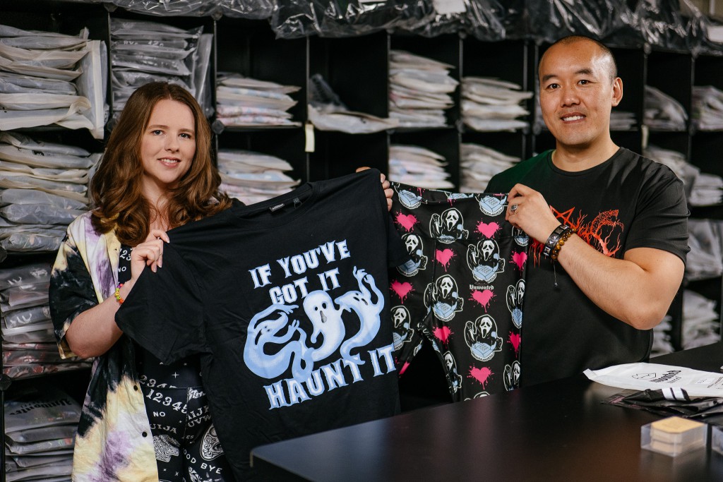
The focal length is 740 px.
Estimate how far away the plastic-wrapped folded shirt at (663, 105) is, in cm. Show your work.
Edges: (656, 88), (656, 130)
True span ≈ 25.1 cm
Span in pixels = 130 - 88 = 42 px
Distance from the camera = focal length * true span / span in pixels = 740 * 25.1 / 42 = 442.2 cm
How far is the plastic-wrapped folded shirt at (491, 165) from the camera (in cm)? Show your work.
Edges: (459, 160), (519, 160)
True span ≈ 29.8 cm
Span in pixels = 519 - 459 = 60 px
Distance from the camera = focal length * true span / span in pixels = 740 * 29.8 / 60 = 367.5 cm
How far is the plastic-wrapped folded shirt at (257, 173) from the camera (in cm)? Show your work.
Edges: (221, 181), (298, 181)
True span ≈ 32.3 cm
Span in pixels = 298 - 221 = 77 px
Distance from the camera = focal length * true span / span in pixels = 740 * 32.3 / 77 = 310.4 cm
